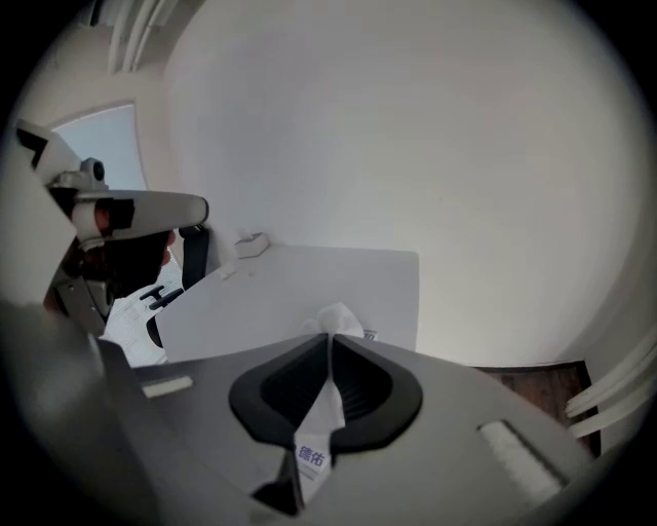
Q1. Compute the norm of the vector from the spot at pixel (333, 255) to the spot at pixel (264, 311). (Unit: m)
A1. I get 0.288 m.

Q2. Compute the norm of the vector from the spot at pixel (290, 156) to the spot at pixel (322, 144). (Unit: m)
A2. I get 0.126 m.

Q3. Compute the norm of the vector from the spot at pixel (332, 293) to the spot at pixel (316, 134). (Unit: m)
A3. I get 0.448 m.

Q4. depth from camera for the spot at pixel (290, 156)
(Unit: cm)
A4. I'd say 44.3 cm.

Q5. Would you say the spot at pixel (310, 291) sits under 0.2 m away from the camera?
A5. No.

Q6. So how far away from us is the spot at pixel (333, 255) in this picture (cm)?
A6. Approximately 53.3 cm.

